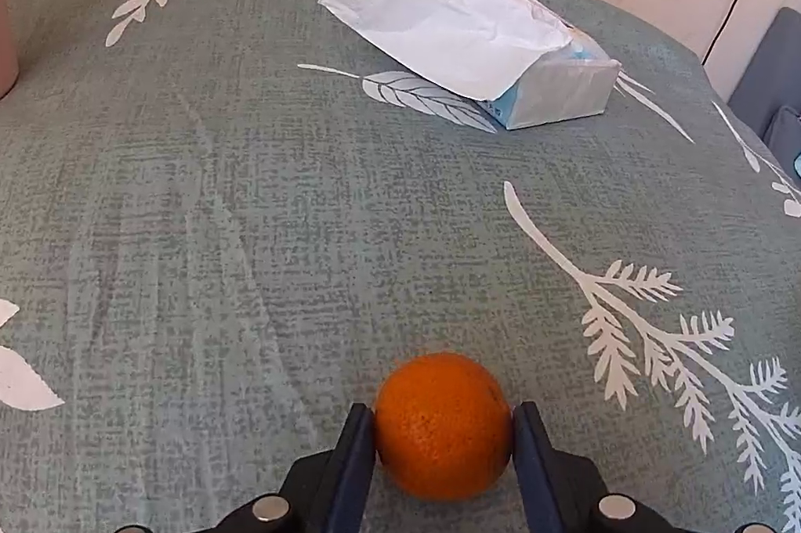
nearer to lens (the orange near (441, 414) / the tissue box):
orange
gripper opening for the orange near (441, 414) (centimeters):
3.3
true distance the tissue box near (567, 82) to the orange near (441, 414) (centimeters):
19.9
